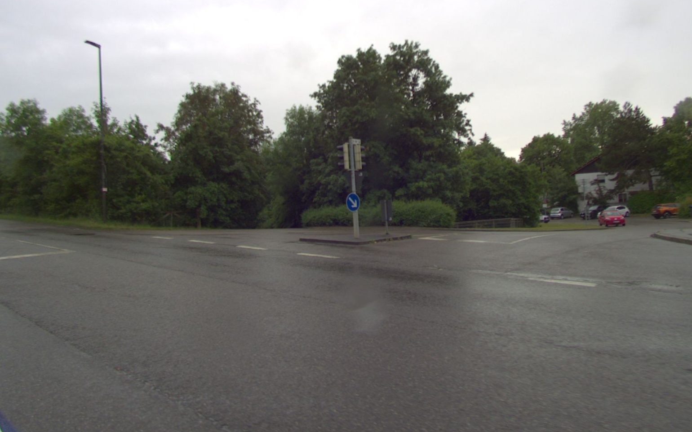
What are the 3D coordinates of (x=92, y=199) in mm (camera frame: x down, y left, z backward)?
(-982, 14970, -26473)

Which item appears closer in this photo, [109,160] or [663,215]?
[109,160]

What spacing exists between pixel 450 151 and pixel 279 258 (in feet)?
70.8

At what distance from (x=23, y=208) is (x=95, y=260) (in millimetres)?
34058

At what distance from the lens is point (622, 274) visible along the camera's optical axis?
8537 millimetres

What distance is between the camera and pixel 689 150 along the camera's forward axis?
5146 cm

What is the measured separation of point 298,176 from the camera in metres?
35.3

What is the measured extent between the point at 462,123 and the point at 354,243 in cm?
2215

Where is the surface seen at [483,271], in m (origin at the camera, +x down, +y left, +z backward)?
(1.12, -2.86, -9.43)

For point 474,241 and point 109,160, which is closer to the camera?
point 474,241

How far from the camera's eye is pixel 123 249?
14.1 meters

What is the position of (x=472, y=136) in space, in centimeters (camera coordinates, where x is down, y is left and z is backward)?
(-584, -947, -3345)

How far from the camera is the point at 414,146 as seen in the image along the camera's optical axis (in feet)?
106

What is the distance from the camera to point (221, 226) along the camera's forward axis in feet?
100

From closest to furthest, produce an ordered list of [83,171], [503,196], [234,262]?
1. [234,262]
2. [83,171]
3. [503,196]

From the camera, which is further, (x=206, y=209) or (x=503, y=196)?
(x=503, y=196)

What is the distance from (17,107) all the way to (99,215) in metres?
15.2

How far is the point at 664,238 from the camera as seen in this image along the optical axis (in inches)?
611

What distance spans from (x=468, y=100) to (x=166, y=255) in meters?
27.4

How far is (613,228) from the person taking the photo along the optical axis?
41572 millimetres

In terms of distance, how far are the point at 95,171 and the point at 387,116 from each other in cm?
1827

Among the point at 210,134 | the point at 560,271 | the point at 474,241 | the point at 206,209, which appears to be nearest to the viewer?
the point at 560,271

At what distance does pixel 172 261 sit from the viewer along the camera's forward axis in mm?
10966
